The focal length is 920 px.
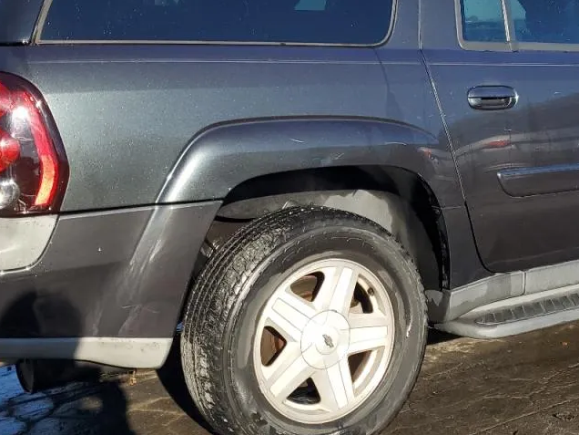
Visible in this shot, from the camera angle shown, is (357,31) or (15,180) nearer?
(15,180)

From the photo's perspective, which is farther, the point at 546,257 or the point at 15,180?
the point at 546,257

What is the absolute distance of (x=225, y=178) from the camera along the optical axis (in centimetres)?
274

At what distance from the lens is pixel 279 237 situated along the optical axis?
9.33 ft

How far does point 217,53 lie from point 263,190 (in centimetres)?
48

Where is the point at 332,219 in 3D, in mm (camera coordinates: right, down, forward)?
(139, 5, 2938)

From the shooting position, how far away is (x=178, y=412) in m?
3.62

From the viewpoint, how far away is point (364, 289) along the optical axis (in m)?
3.12

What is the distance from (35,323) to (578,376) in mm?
2163

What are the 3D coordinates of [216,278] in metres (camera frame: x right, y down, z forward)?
(-0.22, 0.18, 2.82)

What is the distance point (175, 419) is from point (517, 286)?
4.51 feet

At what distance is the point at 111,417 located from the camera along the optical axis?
3.63 meters

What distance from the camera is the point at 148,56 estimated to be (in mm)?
2663

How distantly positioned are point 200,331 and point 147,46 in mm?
854

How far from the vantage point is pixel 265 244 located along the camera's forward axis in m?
2.83

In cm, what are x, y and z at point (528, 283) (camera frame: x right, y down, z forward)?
(91, 25, 345)

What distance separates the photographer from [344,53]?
118 inches

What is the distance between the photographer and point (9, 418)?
3743 millimetres

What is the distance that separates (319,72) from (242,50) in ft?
0.86

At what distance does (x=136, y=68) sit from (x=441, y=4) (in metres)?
1.20
